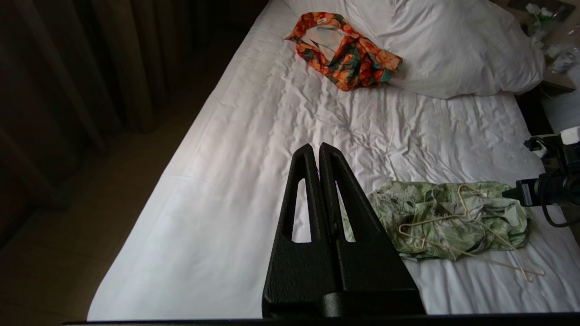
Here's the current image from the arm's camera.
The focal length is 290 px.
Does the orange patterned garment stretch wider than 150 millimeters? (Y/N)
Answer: Y.
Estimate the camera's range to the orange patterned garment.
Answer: About 1038 millimeters.
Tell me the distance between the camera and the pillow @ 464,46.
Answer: About 1037 millimeters.
